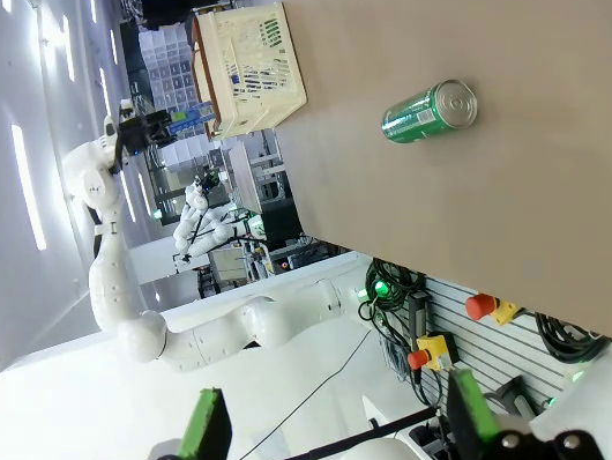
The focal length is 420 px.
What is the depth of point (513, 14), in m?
0.308
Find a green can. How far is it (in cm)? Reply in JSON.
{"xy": [431, 111], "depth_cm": 40.1}
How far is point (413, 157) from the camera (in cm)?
55.8
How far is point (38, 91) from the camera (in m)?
2.992
